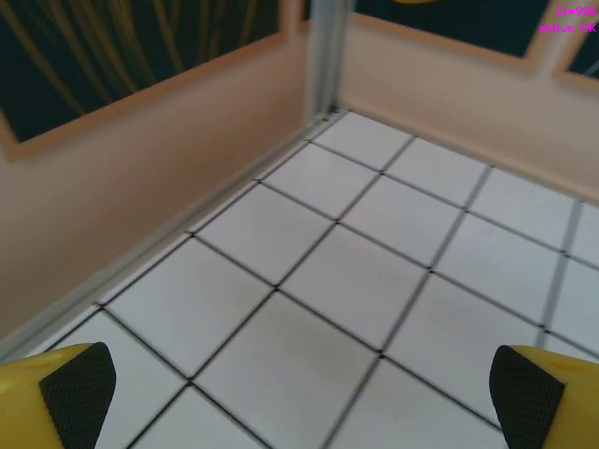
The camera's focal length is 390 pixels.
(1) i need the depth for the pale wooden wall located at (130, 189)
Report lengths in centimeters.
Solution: About 35.8 centimetres
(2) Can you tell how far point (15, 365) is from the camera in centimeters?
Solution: About 7.7 centimetres
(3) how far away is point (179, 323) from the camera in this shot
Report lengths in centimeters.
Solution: About 30.5 centimetres
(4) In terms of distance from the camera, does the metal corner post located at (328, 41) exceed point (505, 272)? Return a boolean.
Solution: True
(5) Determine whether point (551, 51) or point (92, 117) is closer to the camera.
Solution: Point (92, 117)
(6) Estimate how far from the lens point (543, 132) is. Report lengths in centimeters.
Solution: About 44.7 centimetres
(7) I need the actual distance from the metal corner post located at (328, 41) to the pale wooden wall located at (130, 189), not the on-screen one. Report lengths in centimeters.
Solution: About 32.2 centimetres
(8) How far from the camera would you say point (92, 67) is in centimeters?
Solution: About 29.3 centimetres
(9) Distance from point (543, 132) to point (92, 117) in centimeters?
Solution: About 46.7 centimetres
